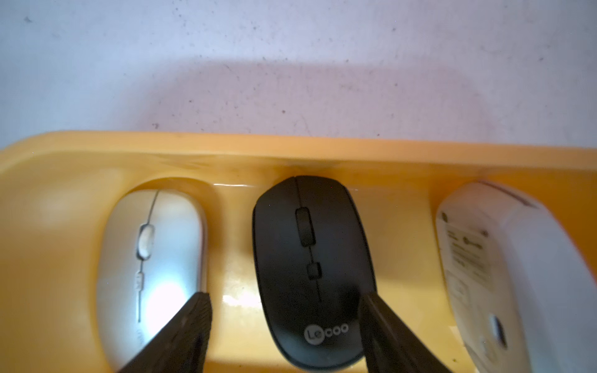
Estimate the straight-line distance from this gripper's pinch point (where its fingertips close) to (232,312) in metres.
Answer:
0.06

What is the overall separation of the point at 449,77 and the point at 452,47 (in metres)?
0.02

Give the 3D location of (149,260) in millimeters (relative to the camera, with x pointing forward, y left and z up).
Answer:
(108, 73, -36)

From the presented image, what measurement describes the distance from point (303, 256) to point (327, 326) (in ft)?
0.09

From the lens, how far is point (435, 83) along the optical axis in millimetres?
120

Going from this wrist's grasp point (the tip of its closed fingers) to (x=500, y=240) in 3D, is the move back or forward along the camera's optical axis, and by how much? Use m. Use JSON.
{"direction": "back", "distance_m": 0.022}

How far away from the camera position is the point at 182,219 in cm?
11.2

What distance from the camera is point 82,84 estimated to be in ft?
0.43

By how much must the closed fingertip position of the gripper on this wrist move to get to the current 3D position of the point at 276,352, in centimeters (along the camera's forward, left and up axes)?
(3.7, 1.0, -4.7)

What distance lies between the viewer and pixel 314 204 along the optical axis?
0.10 meters

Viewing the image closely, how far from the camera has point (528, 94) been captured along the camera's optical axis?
118mm

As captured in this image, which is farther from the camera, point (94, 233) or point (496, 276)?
point (94, 233)

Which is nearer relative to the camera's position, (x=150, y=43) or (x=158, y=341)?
(x=158, y=341)

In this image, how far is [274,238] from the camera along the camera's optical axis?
3.81 inches

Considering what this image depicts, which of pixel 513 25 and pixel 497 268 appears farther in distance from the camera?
pixel 513 25

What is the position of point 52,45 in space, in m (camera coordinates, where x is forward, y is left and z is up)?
(0.129, 0.147, 0.081)

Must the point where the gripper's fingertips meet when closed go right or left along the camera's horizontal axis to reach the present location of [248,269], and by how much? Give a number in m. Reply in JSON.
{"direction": "left", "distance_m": 0.027}

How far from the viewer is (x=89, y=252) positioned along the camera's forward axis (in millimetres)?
109

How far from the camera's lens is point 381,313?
81mm

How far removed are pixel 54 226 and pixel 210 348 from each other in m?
0.10

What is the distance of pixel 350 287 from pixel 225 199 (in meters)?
0.08

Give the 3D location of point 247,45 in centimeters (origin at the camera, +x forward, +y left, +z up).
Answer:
(12.5, 2.6, 7.9)

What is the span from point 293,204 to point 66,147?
0.08 meters

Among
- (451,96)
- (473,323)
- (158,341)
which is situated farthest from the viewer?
(451,96)

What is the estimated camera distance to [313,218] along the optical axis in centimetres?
9.7

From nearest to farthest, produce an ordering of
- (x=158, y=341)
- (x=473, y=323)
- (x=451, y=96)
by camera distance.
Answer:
(x=158, y=341)
(x=473, y=323)
(x=451, y=96)

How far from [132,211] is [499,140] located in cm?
20.9
